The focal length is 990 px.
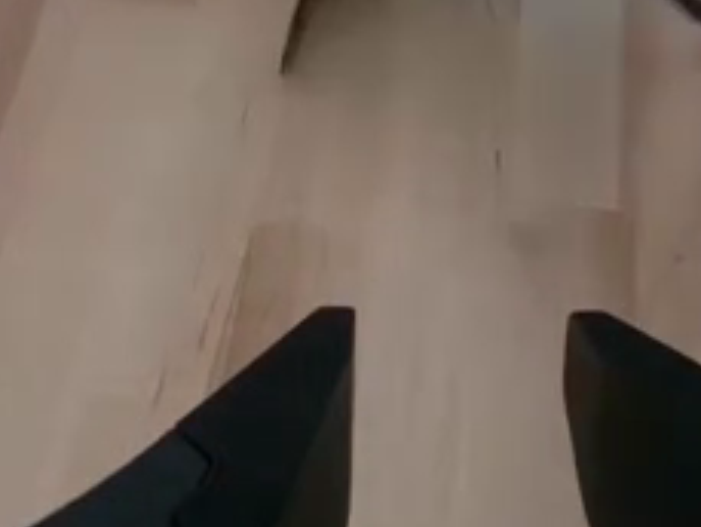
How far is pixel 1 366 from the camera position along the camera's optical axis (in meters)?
0.350

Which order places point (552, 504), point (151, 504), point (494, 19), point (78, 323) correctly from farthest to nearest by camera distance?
point (494, 19) → point (78, 323) → point (552, 504) → point (151, 504)

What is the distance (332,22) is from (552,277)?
14.8 cm

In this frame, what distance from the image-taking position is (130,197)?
1.247ft

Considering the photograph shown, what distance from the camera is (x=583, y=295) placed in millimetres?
351

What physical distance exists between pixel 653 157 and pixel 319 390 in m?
0.320

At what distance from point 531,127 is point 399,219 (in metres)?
0.067

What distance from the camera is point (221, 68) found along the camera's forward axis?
0.408 m

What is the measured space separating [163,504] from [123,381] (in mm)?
288

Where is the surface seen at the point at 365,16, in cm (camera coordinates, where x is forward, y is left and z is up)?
(41.9, -0.7, 10.6)

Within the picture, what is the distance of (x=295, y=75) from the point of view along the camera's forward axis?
1.330ft

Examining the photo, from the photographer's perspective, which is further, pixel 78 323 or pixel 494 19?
pixel 494 19

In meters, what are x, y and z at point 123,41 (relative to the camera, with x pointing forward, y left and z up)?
(0.418, 0.096, 0.094)

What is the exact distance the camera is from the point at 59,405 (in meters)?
0.342

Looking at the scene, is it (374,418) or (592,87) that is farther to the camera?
(592,87)

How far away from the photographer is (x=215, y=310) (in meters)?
0.355

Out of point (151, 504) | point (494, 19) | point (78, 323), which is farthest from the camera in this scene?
point (494, 19)

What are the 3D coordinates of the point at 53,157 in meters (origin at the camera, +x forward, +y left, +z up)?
(0.391, 0.116, 0.042)

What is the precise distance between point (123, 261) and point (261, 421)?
0.983ft

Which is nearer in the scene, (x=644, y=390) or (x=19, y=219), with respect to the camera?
(x=644, y=390)

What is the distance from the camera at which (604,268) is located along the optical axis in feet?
1.166

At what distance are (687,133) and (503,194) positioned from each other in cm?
7.9

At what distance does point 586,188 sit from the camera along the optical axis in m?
0.372
